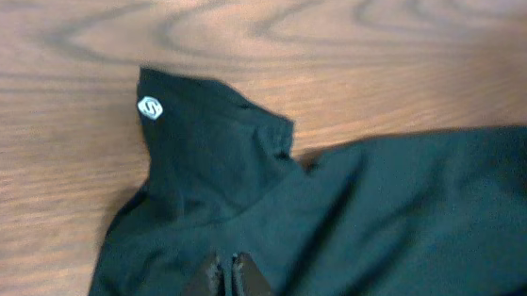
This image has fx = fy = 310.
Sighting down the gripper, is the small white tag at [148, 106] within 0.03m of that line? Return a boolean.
false
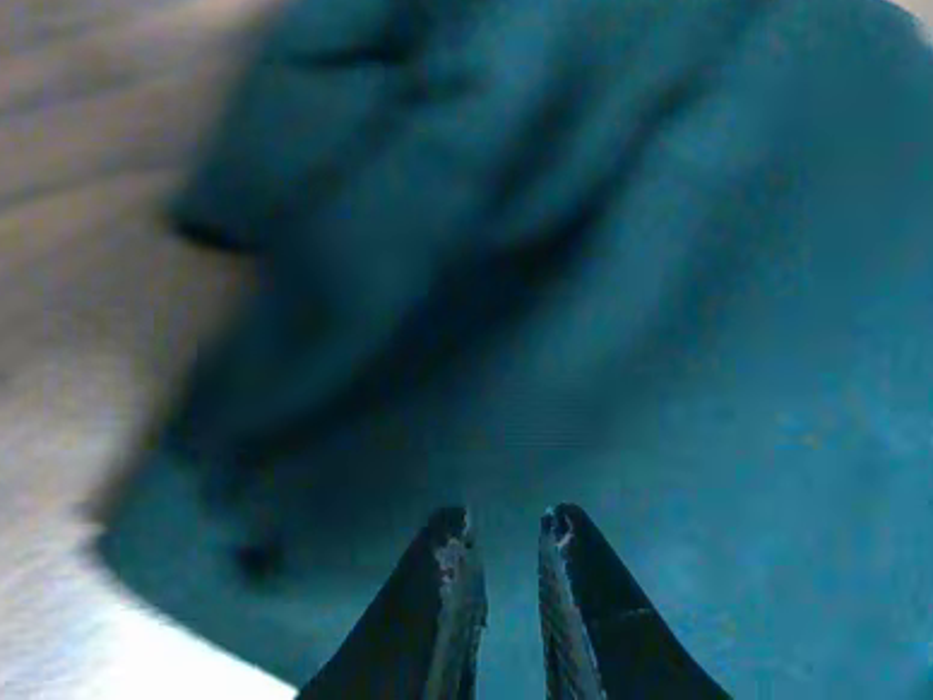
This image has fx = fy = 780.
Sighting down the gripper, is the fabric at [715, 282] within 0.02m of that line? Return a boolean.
false
